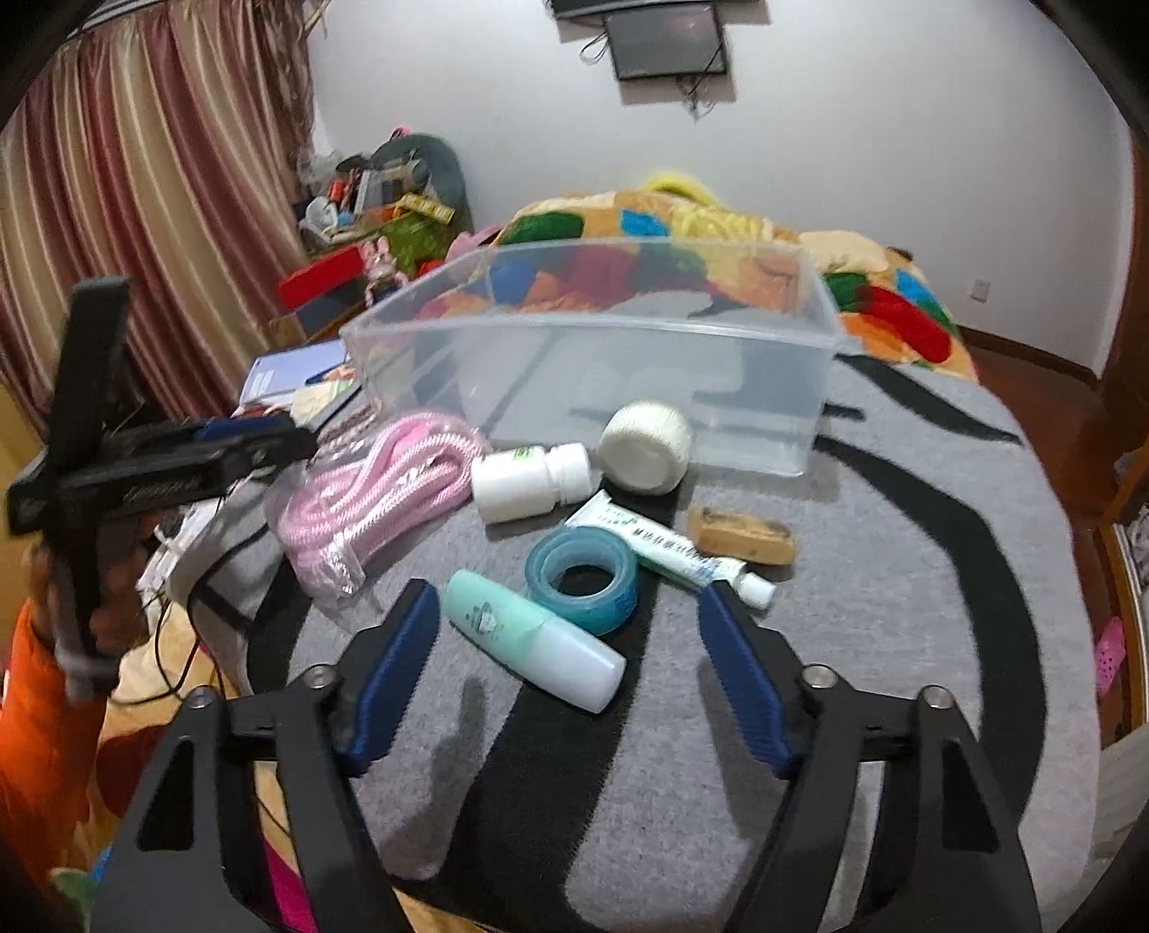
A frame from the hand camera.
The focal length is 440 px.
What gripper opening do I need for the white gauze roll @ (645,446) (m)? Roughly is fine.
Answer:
Maybe 0.04 m.
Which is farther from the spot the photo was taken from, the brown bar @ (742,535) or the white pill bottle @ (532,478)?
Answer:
The more distant is the white pill bottle.
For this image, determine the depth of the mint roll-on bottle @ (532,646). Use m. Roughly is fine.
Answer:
0.13 m from the camera.
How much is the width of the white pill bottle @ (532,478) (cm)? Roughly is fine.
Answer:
Somewhere near 3 cm.
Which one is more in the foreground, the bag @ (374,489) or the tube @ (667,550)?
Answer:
The tube sits closer.
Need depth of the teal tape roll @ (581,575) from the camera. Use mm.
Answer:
I'd estimate 169 mm.
